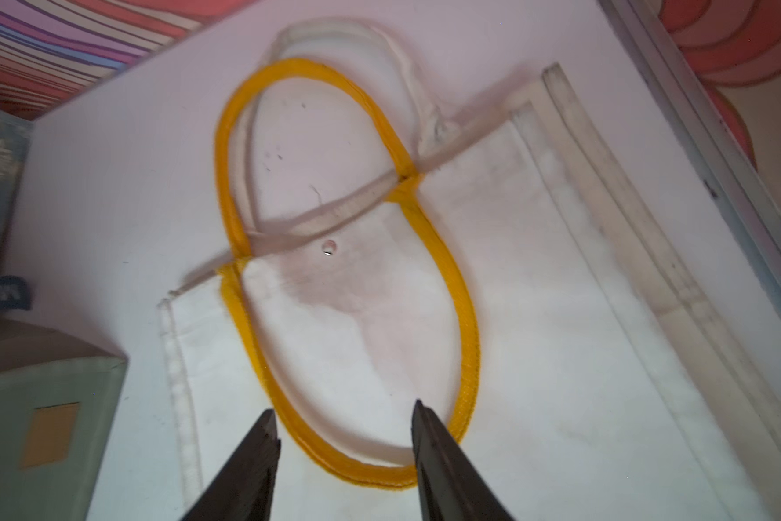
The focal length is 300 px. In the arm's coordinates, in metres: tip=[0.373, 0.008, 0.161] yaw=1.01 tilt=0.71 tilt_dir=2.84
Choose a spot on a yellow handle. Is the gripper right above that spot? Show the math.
Yellow handle: pixel (391, 478)
Spot straight below the gripper: (387, 372)
Gap right in the image ≈ 0.002 m
Gap up in the image ≈ -0.060 m
Image right, in the arm's axes = (cos(yaw), sin(yaw)) = (cos(1.01), sin(1.01)) = (0.532, 0.847)
Image up, in the arm's axes = (-sin(yaw), cos(yaw)) = (-0.847, 0.532)
Move = gap right × image right + gap up × image up = 0.002 × (0.532, 0.847) + (-0.060) × (-0.847, 0.532) = (0.052, -0.030) m
Goal = tip + move = (0.373, 0.008) + (0.052, -0.030) = (0.425, -0.022) m
Length of the move = √(0.052² + (-0.030)²) = 0.060 m
Lined up (within 0.02 m)? 0.060 ≥ 0.02, so no
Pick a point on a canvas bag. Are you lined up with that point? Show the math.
Canvas bag: pixel (347, 386)
Spot straight below the gripper: (387, 372)
Gap right in the image ≈ -0.028 m
Gap up in the image ≈ -0.009 m
Image right, in the arm's axes = (cos(yaw), sin(yaw)) = (cos(1.01), sin(1.01)) = (0.532, 0.847)
Image up, in the arm's axes = (-sin(yaw), cos(yaw)) = (-0.847, 0.532)
Move = gap right × image right + gap up × image up = -0.028 × (0.532, 0.847) + (-0.009) × (-0.847, 0.532) = (-0.007, -0.029) m
Goal = tip + move = (0.373, 0.008) + (-0.007, -0.029) = (0.366, -0.021) m
Length of the move = √((-0.007)² + (-0.029)²) = 0.030 m
Lined up (within 0.02 m)? 0.030 ≥ 0.02, so no
